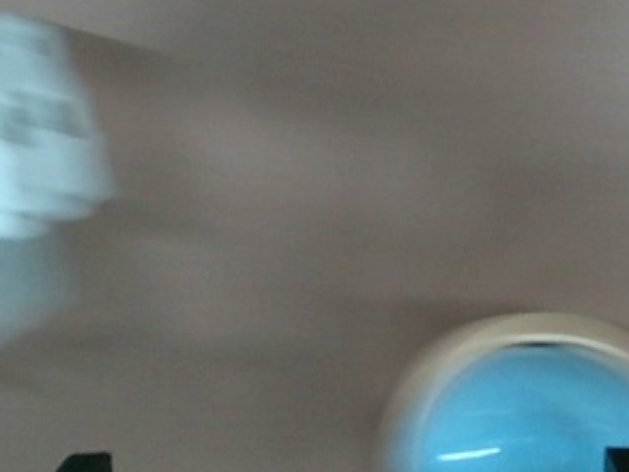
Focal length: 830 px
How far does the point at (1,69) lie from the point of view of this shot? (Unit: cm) approx. 18.2 cm
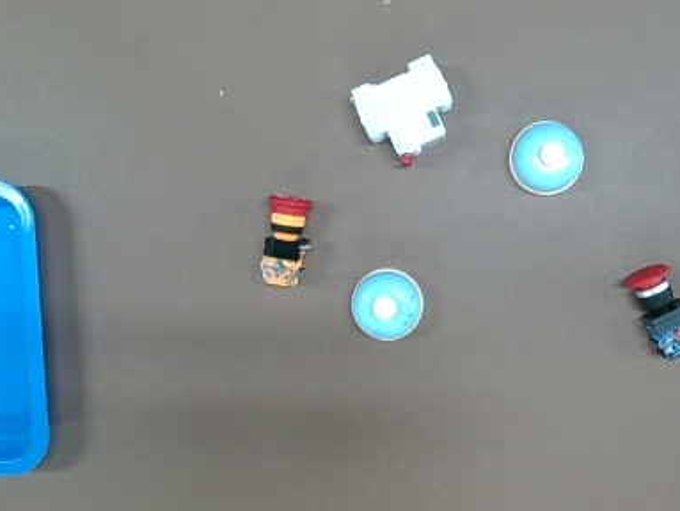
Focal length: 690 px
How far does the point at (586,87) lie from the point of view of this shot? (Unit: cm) approx. 59.0 cm
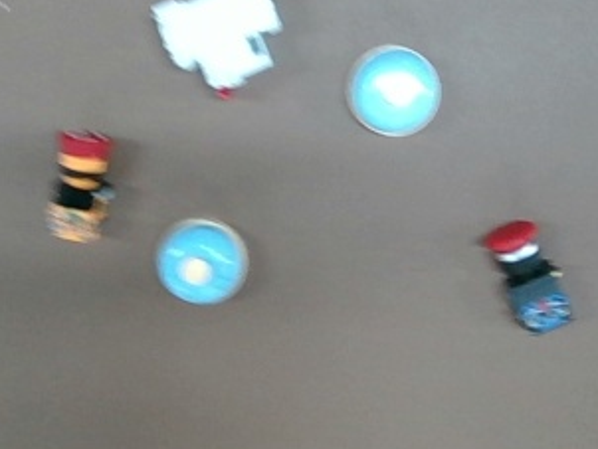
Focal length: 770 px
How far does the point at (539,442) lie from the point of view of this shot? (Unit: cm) approx. 60.8 cm
